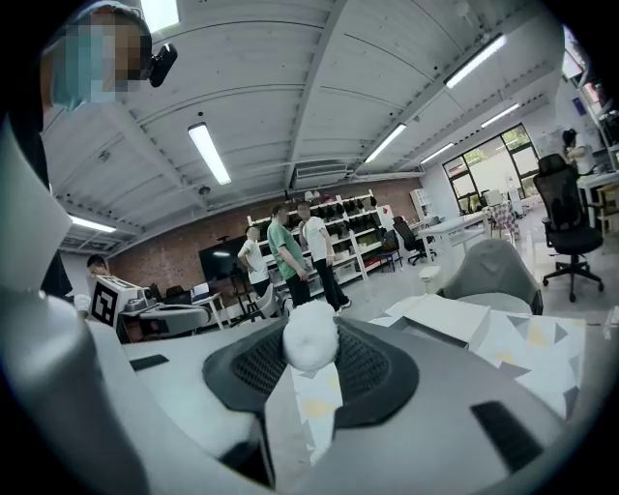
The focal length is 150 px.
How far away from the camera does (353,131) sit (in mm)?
2385

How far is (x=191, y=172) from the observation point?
6.415ft

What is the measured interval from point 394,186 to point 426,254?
295.8cm

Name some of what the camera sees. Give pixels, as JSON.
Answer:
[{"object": "box", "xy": [454, 313]}, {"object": "white fluffy ball", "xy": [311, 342]}]

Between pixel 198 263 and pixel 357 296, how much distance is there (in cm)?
349.5

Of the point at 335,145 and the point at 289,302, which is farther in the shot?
the point at 335,145

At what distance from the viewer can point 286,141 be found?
2214 mm

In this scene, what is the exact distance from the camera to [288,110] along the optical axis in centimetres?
158.1

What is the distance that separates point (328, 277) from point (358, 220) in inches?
73.97

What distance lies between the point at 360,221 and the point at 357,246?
607 mm

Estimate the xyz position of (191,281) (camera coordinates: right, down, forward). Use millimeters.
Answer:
(-2831, 841, 2796)

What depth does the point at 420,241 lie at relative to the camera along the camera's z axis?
2.811 meters

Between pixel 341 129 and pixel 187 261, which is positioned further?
pixel 187 261

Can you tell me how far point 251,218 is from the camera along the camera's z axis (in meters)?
3.279

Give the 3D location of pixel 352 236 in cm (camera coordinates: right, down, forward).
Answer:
(92.4, -21.8, 324.3)

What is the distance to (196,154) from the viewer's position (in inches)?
65.67

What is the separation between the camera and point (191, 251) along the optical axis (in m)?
2.850

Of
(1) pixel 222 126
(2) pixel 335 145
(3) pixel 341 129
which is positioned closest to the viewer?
(1) pixel 222 126
